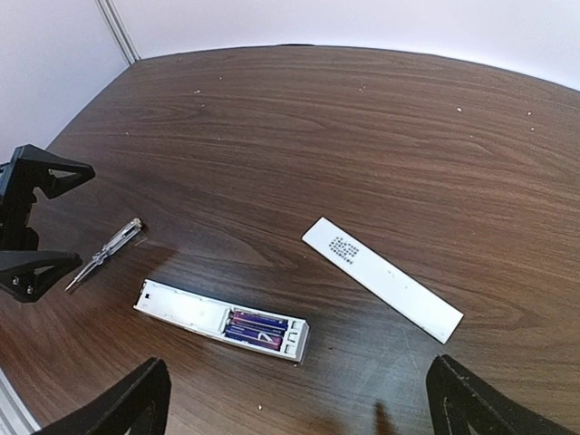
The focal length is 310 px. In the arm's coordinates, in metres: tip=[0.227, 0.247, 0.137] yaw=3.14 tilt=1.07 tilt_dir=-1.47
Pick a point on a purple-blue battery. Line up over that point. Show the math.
Purple-blue battery: at (238, 333)
Going straight down, the gripper lands at: (335, 397)
Error right in the picture ~ -0.067 m
Error up in the picture ~ 0.049 m
Picture right, in the arm's axes = (cos(yaw), sin(yaw)) = (cos(3.14), sin(3.14)) = (-1.000, 0.002)
Picture up, in the arm's axes = (-sin(yaw), cos(yaw)) = (-0.002, -1.000)
Move = error right * picture right + error up * picture up = -0.067 * (-1.000, 0.002) + 0.049 * (-0.002, -1.000) = (0.067, -0.049) m
Goal = tip + move = (0.227, 0.247) + (0.067, -0.049) = (0.294, 0.198) m
Length of the move = sqrt(0.067**2 + (-0.049)**2) = 0.083 m
Already lined up (within 0.02 m)? 0.083 >= 0.02, so no
